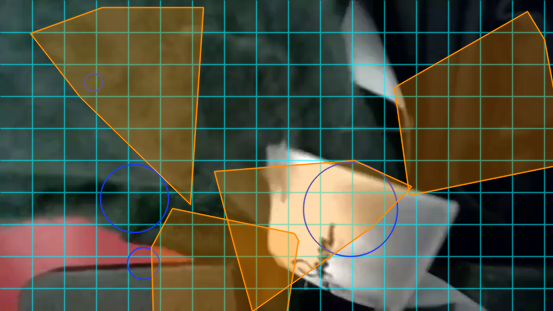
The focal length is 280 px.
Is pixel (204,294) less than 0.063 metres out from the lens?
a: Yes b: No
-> a: Yes
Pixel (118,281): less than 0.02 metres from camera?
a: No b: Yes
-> a: No
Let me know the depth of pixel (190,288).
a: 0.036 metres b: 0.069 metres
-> a: 0.036 metres
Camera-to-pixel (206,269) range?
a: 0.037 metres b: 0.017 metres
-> a: 0.037 metres
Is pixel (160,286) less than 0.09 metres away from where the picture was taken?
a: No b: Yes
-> b: Yes
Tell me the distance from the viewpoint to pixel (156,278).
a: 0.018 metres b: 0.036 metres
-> b: 0.036 metres
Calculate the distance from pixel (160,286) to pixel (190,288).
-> 0.004 metres.
